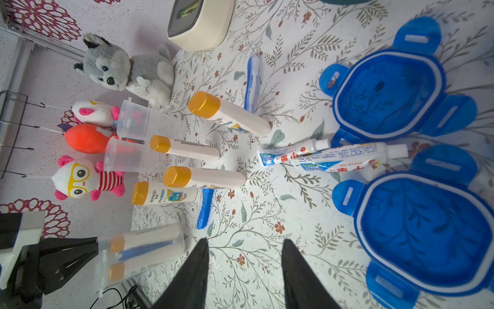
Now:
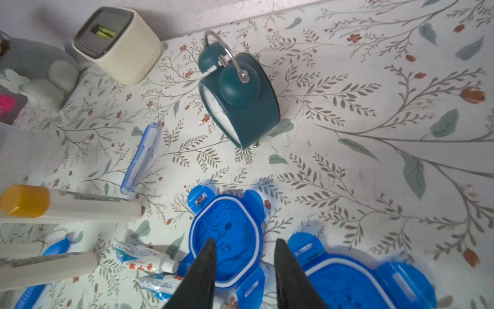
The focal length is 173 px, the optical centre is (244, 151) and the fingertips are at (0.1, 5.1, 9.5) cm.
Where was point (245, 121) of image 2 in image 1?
out of view
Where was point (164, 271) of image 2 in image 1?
[319, 150]
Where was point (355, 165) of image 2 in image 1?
out of view
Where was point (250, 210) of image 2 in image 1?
[411, 52]
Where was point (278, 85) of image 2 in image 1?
out of view
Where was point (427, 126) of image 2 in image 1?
out of view
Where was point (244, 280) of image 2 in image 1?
[430, 116]
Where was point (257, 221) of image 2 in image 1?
[426, 55]
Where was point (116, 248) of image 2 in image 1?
[262, 154]
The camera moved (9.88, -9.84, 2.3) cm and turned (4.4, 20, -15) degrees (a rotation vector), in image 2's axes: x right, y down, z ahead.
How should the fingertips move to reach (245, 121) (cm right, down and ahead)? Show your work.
Match in image 1: out of view, so can't triangulate
Estimated depth ~ 16.9 cm
Right of the camera ~ 0.1 cm
Down from the camera ~ -2.7 cm
From the fingertips = (right, down, depth) - fingertips = (0.1, -2.7, 16.9) - (0.1, 5.1, 9.5) = (0.0, -7.8, 7.4) cm
If I closed now, would that point be between the fingertips? no
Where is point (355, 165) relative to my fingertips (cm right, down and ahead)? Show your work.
Match in image 1: out of view, so can't triangulate
Estimated depth ~ 17.5 cm
Right of the camera = (x - centre x) * depth / focal length = (355 - 244) * 17.5 / 173 = 11.2 cm
Down from the camera = (y - centre y) * depth / focal length = (165 - 151) * 17.5 / 173 = 1.4 cm
From the fingertips = (right, down, depth) - fingertips = (11.2, 1.4, 17.5) - (0.1, 5.1, 9.5) = (11.1, -3.7, 8.0) cm
If I closed now, would that point be between the fingertips? no
